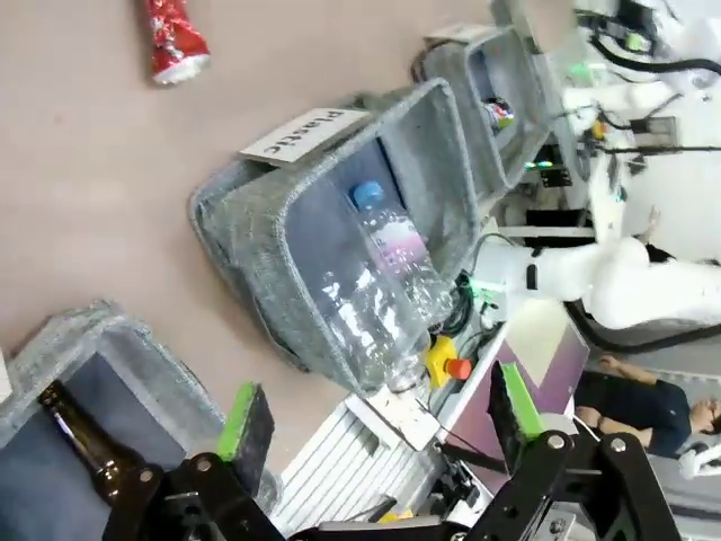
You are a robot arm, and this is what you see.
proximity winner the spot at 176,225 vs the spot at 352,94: spot at 176,225
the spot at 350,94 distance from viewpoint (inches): 18
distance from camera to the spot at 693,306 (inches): 23
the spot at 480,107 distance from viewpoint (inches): 20
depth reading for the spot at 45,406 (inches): 9
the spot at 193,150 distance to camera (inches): 13
